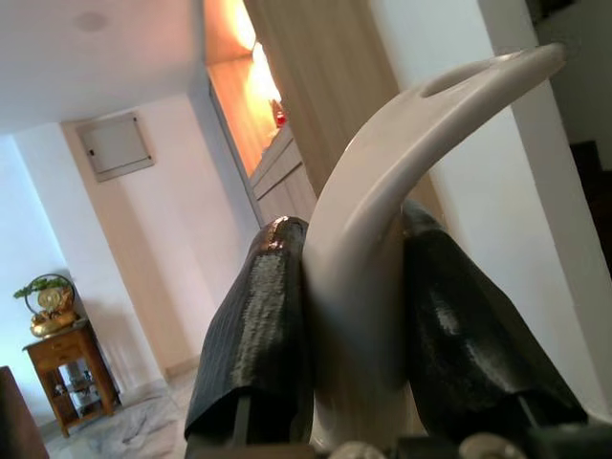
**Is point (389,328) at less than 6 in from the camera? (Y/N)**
Y

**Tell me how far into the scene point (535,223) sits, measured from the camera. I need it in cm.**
99.1 cm

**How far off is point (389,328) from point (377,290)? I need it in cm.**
0.8 cm

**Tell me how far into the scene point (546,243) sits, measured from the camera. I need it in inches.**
38.7 in

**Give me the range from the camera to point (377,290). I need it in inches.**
2.5 in

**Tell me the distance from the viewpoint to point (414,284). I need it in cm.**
6.3 cm

